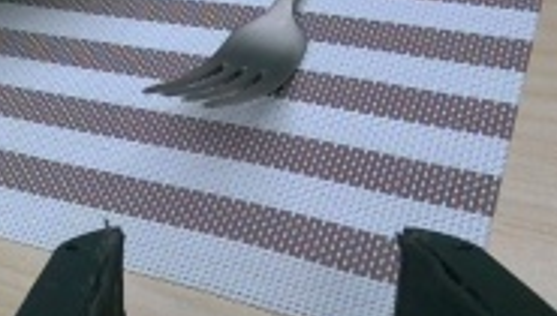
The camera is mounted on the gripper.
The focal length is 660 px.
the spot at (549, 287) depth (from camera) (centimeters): 14.3
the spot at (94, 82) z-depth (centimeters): 19.2
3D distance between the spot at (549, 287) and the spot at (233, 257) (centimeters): 6.8
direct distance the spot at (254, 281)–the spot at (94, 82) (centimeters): 8.3
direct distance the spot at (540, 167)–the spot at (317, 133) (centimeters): 5.3
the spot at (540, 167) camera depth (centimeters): 16.1
